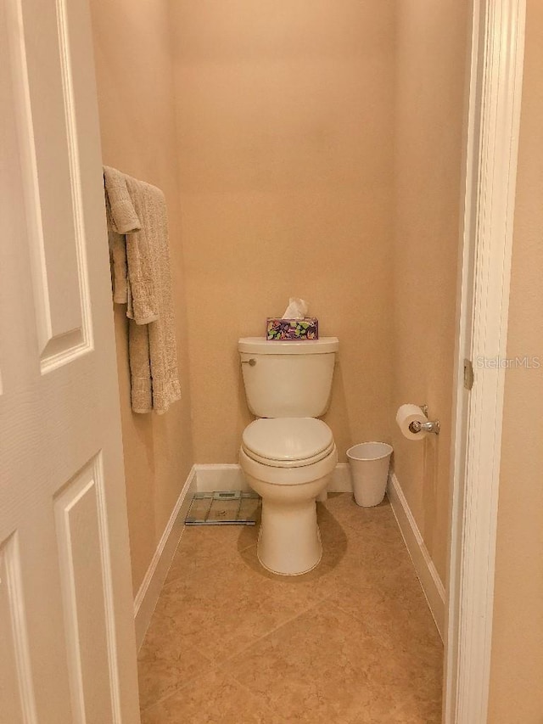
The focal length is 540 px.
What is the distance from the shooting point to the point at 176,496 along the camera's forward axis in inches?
89.7

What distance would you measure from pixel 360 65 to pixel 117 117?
1.27m

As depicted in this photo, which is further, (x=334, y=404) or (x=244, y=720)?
(x=334, y=404)

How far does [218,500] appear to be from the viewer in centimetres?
262

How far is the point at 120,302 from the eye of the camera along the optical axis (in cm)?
148

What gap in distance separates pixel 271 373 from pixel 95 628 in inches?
61.0

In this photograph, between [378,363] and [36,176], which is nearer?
[36,176]

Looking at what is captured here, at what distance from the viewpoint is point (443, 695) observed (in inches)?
48.3

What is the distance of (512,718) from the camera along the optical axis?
44.1 inches

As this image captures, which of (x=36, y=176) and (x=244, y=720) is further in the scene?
(x=244, y=720)

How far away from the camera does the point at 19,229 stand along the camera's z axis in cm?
69

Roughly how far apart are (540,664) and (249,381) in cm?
160

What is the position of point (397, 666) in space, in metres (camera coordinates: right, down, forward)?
(0.36, 0.88, 1.56)

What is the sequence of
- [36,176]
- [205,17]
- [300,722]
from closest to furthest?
[36,176], [300,722], [205,17]

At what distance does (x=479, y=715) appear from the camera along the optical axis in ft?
3.68

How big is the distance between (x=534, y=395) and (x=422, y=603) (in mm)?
1106

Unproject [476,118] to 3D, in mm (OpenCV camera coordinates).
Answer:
(360, -428, 945)

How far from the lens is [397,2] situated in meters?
2.25

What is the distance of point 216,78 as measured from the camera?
2350mm

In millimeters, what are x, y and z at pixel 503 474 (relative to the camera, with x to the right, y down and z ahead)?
(452, 218, 1047)

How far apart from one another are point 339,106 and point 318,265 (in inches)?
27.2

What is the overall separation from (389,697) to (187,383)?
5.11 feet

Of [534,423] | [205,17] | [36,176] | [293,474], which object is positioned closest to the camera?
[36,176]
